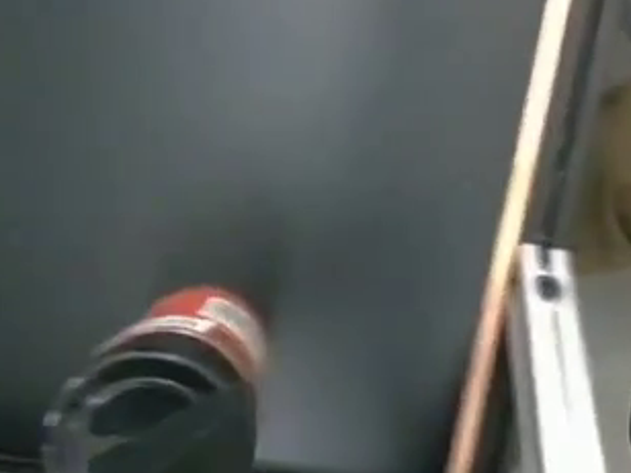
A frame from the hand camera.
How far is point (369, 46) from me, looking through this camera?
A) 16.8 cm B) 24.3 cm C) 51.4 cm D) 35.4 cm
B) 24.3 cm
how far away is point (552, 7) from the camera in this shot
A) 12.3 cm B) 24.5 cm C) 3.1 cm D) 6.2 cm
B) 24.5 cm
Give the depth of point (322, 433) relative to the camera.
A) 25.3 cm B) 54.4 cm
A) 25.3 cm
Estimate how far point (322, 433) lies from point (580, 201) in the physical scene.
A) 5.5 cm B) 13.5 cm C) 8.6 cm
B) 13.5 cm
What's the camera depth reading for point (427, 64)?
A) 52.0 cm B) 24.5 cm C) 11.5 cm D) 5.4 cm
B) 24.5 cm
